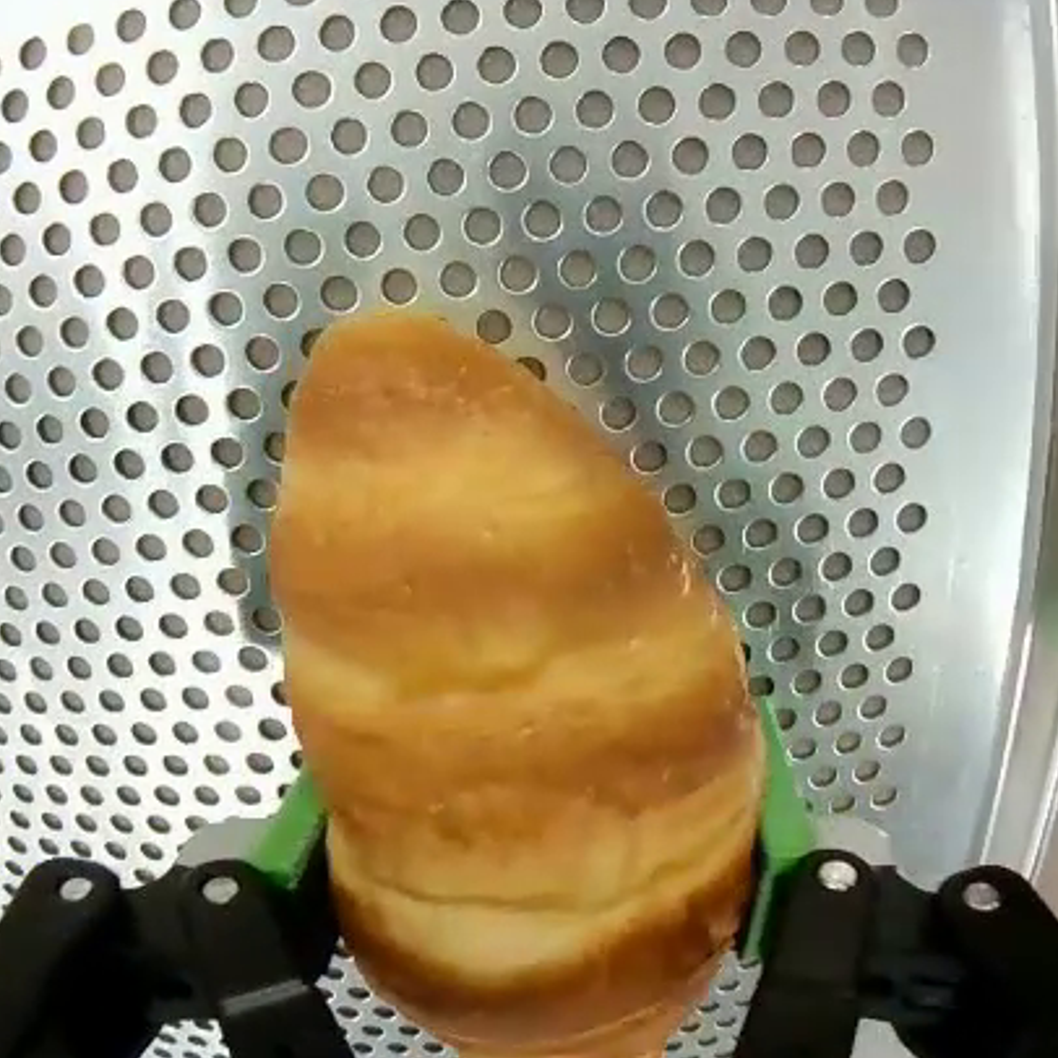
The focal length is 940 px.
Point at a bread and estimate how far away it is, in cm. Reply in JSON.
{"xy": [527, 723], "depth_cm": 9.3}
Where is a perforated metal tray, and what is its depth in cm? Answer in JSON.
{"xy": [746, 131], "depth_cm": 11.5}
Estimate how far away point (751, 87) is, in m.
0.11
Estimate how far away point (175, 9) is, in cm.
10.8
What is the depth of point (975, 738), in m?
0.15
